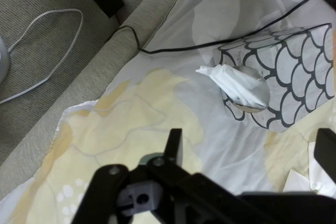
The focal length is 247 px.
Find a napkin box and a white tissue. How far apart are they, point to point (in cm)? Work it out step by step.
Napkin box: at (297, 69), depth ≈ 31.2 cm
White tissue: at (238, 84), depth ≈ 30.8 cm
Difference in the image plane ≈ 7.7 cm
Depth difference = 31.2 - 30.8 = 0.4 cm
Straight-line distance = √(difference in the image plane² + depth difference²) = √(7.7² + 0.4²) = 7.7 cm
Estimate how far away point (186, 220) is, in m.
0.10
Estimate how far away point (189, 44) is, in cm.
39.6
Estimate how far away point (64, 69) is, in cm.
88.5
